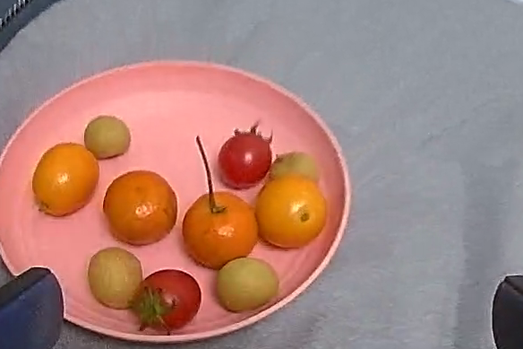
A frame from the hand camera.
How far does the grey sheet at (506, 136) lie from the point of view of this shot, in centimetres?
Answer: 43.6
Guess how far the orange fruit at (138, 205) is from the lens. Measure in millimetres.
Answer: 342
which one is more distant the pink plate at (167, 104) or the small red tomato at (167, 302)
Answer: pink plate
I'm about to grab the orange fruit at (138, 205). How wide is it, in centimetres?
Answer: 3.9
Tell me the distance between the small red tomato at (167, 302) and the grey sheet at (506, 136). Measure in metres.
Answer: 0.255
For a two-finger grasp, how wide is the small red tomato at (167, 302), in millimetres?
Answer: 31
